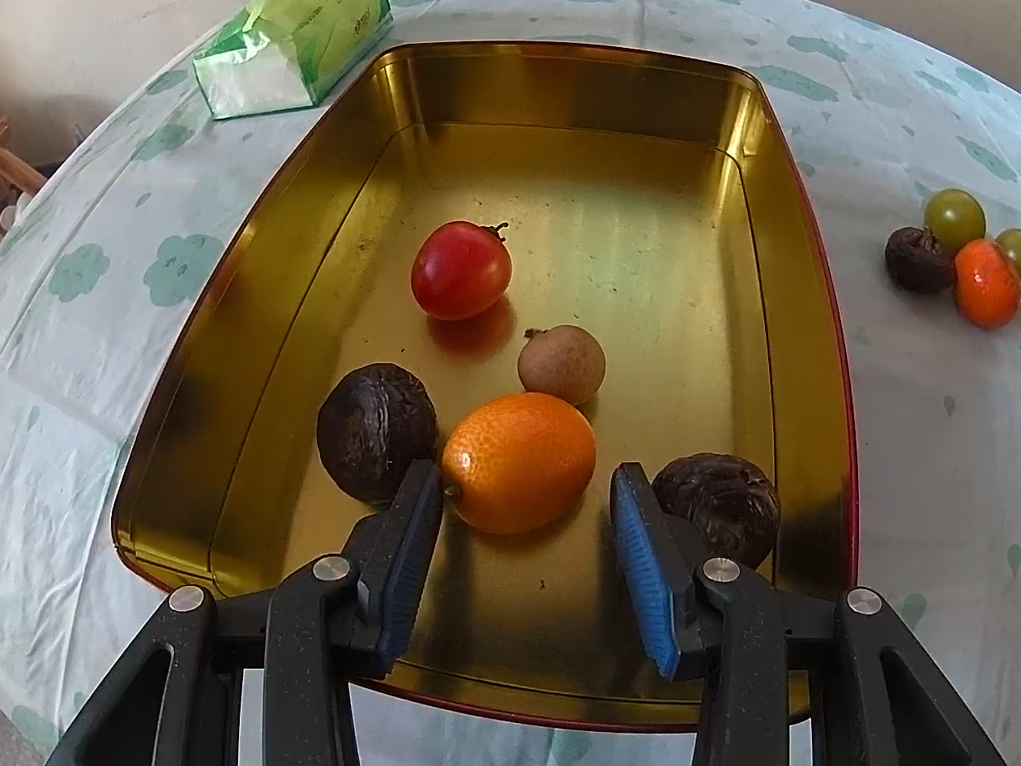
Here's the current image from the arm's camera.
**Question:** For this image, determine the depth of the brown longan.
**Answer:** Roughly 14.5 cm

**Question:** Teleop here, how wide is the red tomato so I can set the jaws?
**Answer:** Roughly 3.3 cm

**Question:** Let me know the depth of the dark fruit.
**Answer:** Roughly 16.6 cm

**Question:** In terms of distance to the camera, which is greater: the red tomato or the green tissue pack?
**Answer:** The green tissue pack

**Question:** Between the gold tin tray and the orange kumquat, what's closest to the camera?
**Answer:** The orange kumquat

